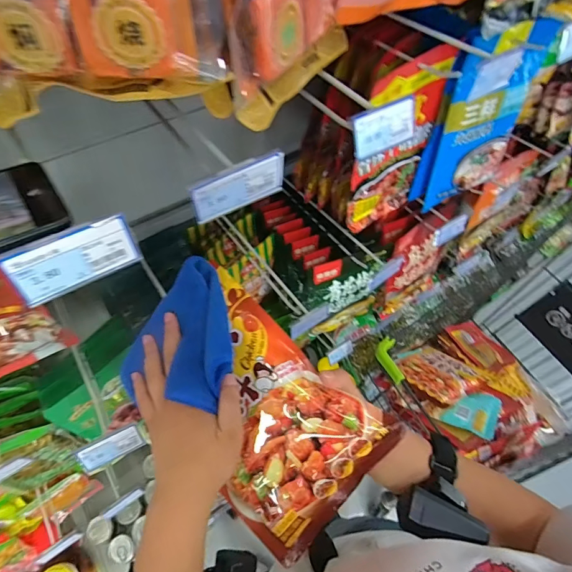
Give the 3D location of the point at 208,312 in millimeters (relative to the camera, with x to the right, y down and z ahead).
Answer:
(-69, 23, 333)

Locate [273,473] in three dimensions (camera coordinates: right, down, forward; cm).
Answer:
(-1.2, 17.1, 34.6)

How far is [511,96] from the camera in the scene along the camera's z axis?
59.4cm

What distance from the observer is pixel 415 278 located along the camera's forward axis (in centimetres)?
93.5

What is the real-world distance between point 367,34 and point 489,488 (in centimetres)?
55.7

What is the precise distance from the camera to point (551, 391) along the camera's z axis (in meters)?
1.046

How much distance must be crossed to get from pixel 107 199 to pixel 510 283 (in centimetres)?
156.3

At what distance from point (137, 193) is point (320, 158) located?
0.334 m

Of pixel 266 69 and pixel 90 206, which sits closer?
pixel 266 69

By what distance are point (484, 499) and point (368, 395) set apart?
601mm

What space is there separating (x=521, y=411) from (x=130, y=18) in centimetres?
109.7

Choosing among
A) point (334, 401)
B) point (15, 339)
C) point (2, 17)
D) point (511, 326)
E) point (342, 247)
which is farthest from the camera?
point (511, 326)

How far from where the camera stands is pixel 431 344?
3.413 feet

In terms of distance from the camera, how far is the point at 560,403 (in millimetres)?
1032

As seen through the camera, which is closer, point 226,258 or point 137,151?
point 137,151

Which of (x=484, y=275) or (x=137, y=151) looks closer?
(x=137, y=151)

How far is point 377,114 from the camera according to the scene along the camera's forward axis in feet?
1.136

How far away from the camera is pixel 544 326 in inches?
40.28

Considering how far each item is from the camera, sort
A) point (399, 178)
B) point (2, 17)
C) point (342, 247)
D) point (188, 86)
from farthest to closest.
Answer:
point (342, 247) → point (399, 178) → point (188, 86) → point (2, 17)

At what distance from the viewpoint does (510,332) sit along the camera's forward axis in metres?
1.102

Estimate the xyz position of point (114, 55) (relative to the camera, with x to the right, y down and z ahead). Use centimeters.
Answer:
(-10.8, -14.5, 23.1)

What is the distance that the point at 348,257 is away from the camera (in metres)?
0.767

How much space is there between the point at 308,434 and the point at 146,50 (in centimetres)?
32.2
